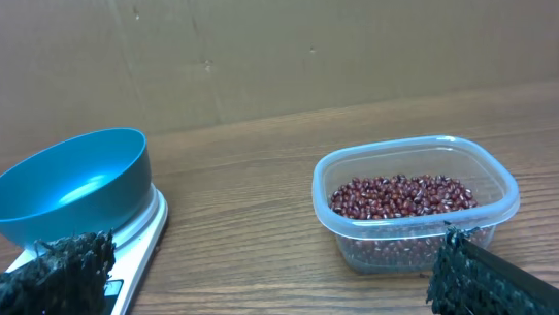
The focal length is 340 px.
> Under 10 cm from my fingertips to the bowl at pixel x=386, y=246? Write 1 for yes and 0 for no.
0
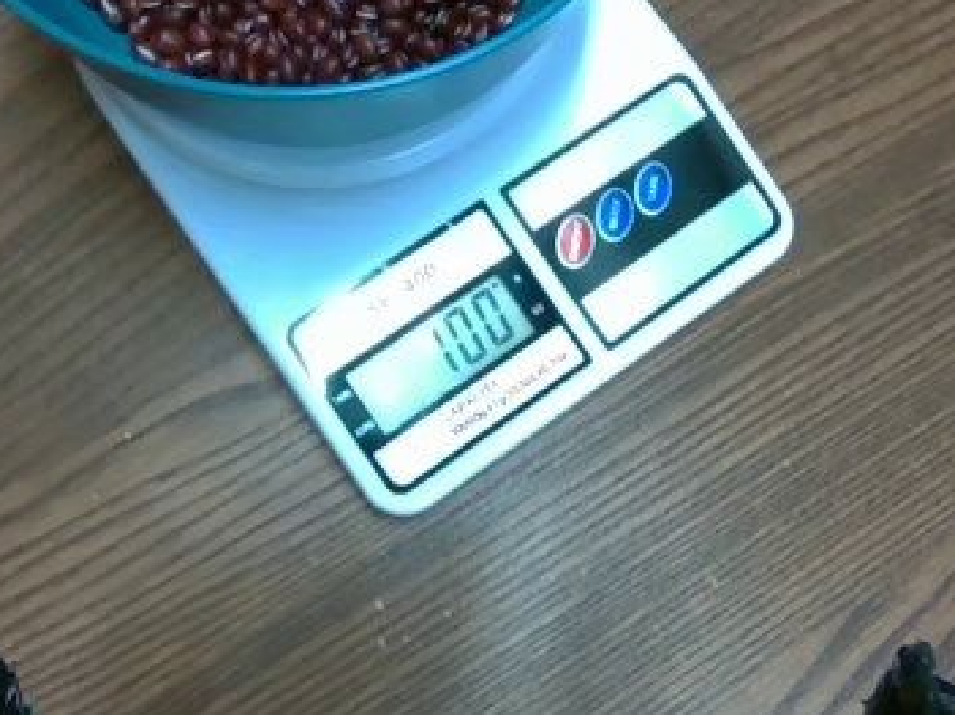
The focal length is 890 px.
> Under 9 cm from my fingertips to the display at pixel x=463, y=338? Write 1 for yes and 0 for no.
0
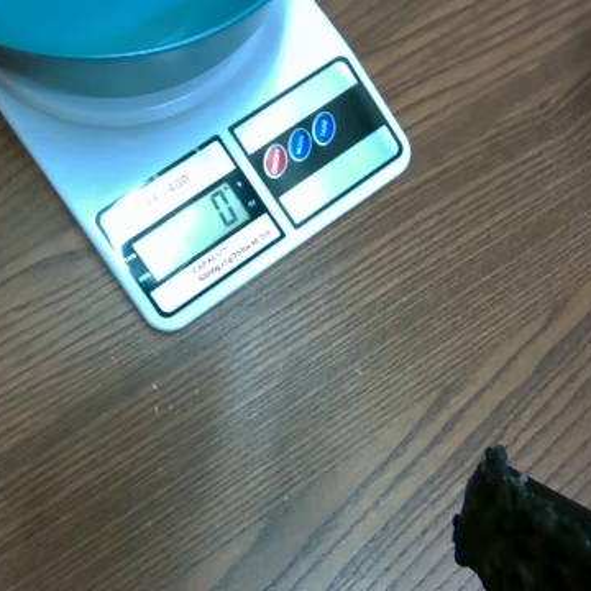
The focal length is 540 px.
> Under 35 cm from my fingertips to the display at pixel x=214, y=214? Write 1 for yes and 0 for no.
1
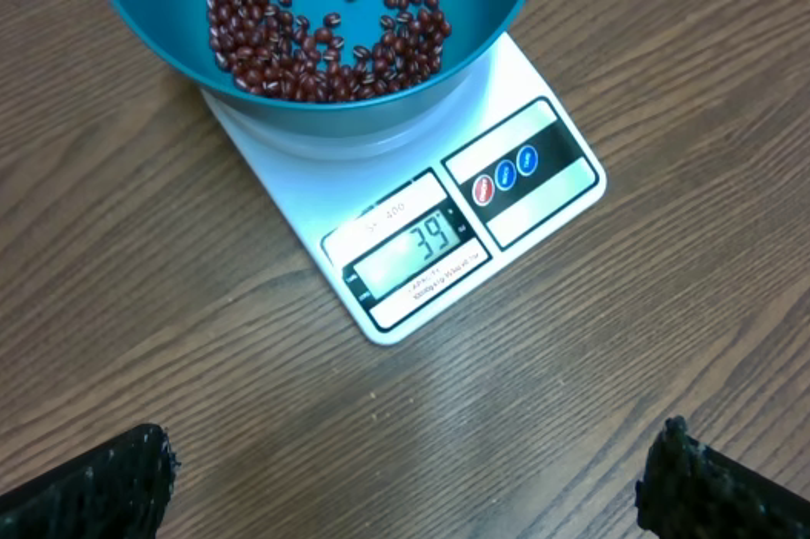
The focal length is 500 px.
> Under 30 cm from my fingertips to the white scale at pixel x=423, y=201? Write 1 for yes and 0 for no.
1
